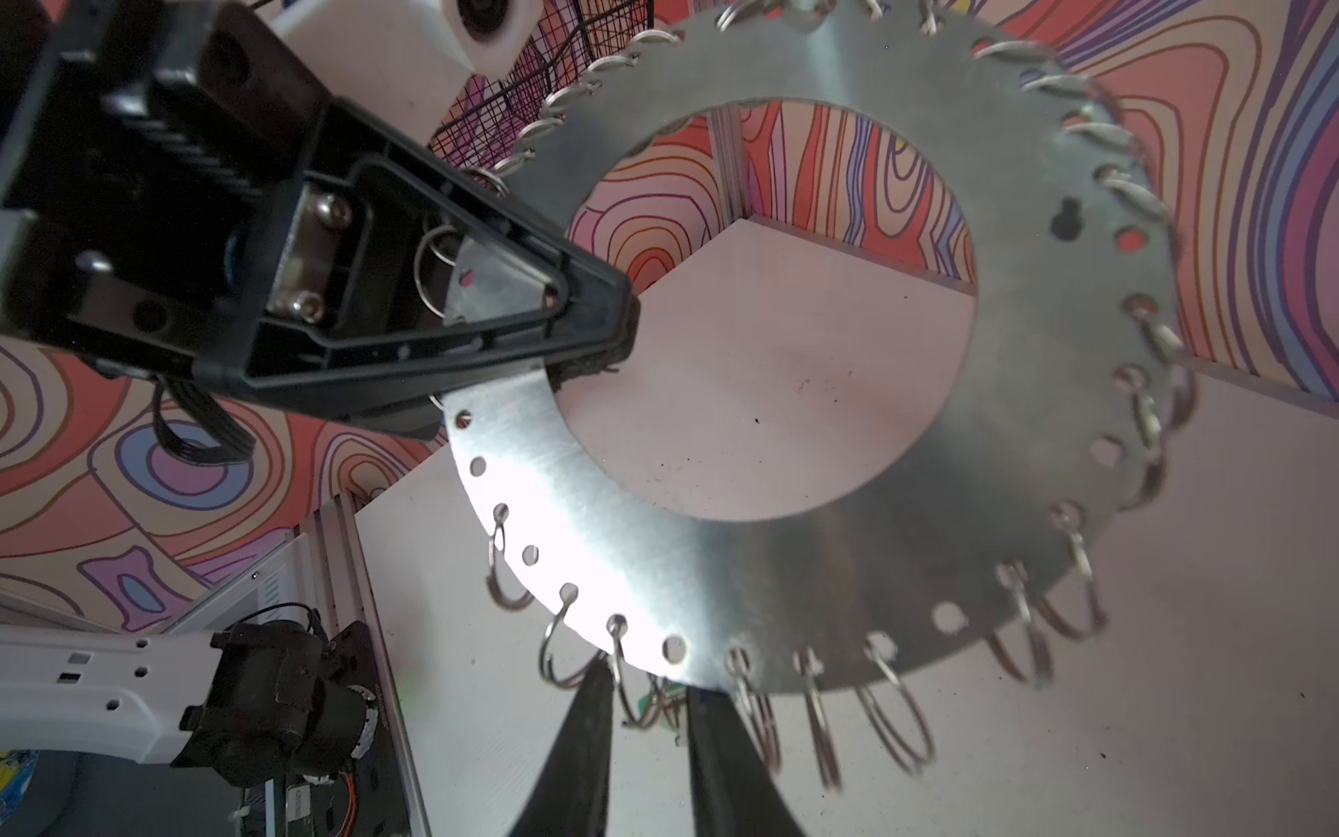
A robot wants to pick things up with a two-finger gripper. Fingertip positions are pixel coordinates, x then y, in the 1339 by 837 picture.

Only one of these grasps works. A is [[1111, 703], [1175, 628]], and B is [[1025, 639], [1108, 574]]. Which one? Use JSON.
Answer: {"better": "B", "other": "misses"}

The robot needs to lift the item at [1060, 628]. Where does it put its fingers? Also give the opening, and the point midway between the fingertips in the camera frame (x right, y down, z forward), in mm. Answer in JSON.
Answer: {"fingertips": [[1078, 674], [1085, 561]], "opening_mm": 78, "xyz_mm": [299, 126, 317]}

